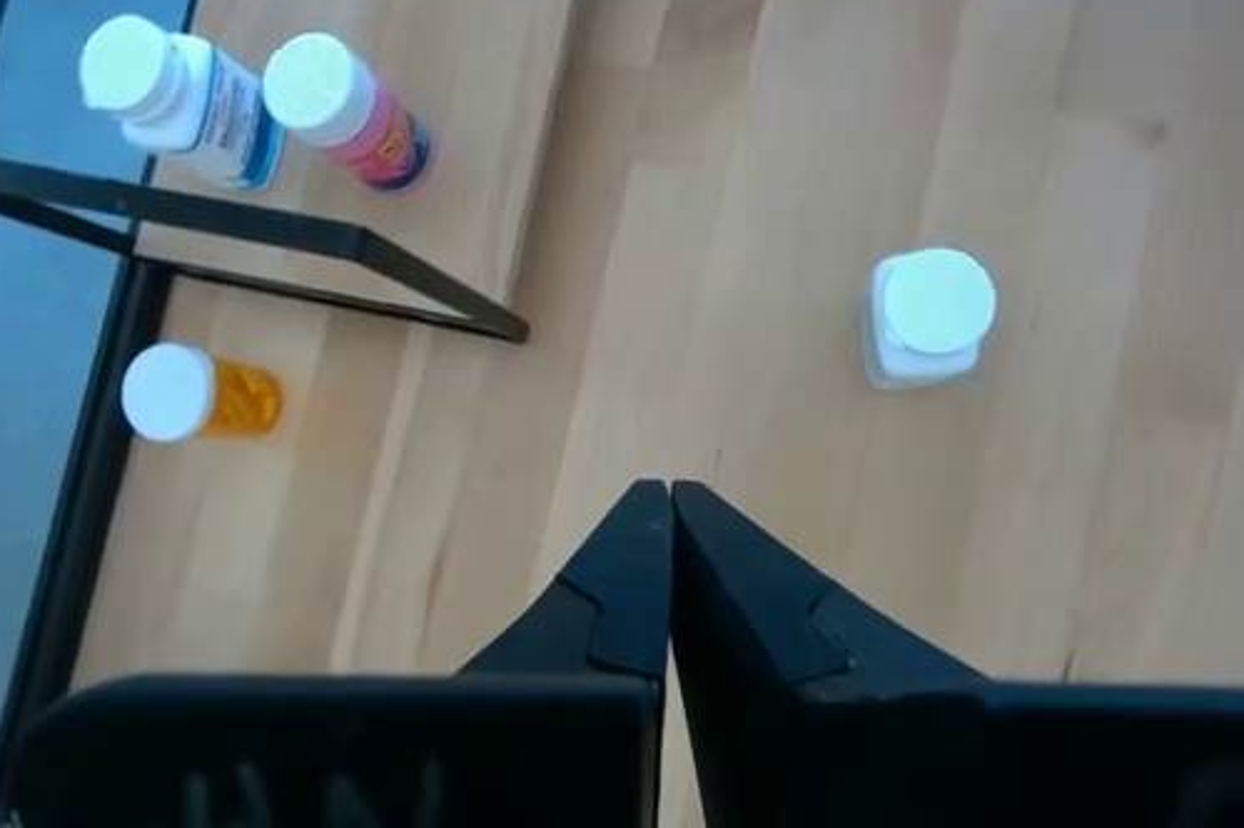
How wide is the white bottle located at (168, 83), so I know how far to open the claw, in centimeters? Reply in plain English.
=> The real-world width of the white bottle located at (168, 83) is close to 5.1cm.
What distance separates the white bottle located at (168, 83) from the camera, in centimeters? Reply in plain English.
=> The z-distance from the camera to the white bottle located at (168, 83) is 31.6cm.
